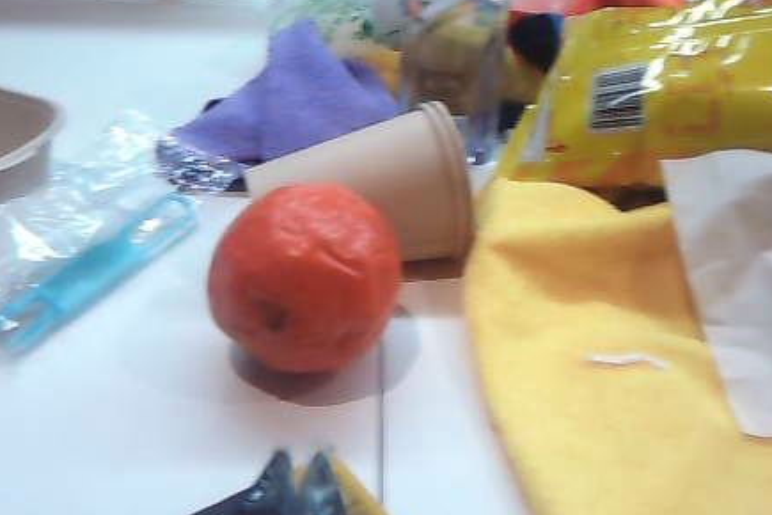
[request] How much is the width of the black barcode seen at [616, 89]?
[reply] 0.025 metres
